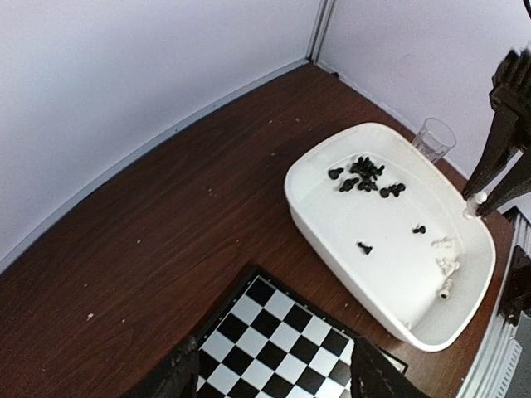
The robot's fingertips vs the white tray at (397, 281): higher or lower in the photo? lower
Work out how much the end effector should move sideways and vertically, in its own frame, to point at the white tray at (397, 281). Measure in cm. right: 20.1 centimeters / down: 19.7 centimeters
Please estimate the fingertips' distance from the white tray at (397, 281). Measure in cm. approx. 39.0 centimeters
